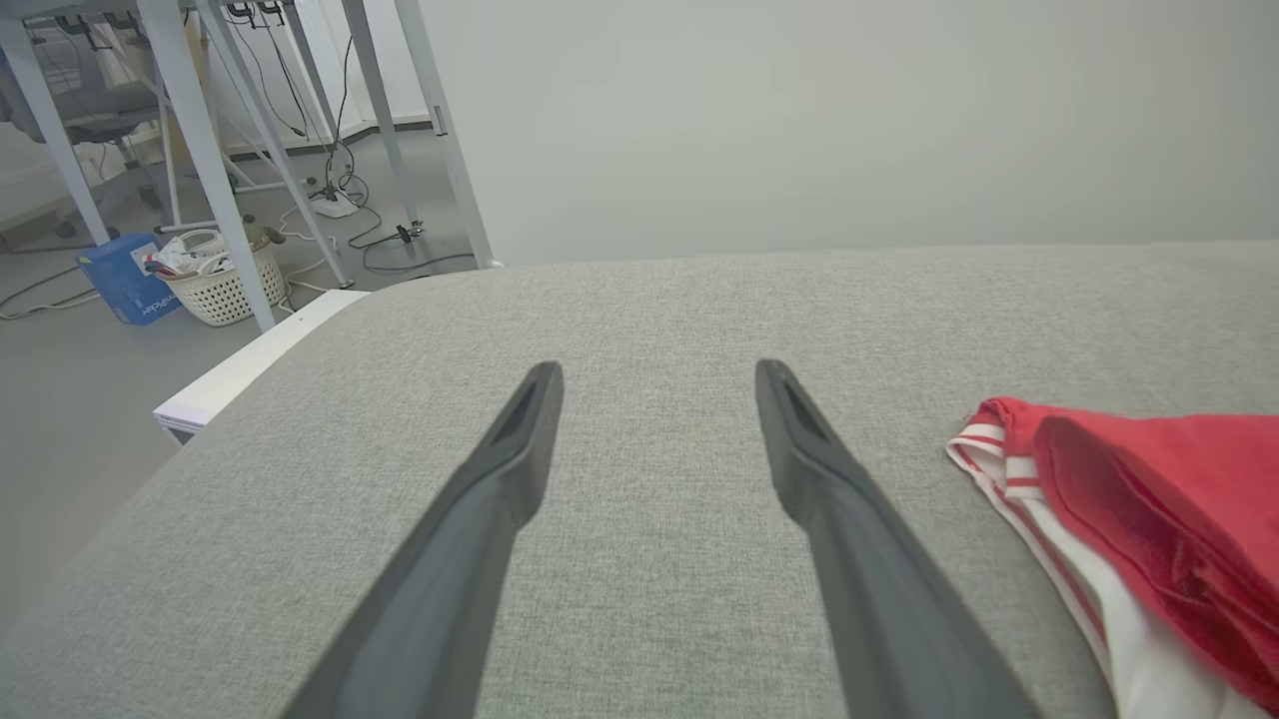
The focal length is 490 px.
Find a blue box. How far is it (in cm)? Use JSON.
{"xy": [140, 298], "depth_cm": 124.2}
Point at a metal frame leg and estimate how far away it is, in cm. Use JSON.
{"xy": [242, 73], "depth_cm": 101.1}
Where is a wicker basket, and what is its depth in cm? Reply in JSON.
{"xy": [211, 293], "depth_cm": 114.0}
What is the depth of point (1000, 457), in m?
0.200
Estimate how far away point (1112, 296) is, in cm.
29.7
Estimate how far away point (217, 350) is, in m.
1.124
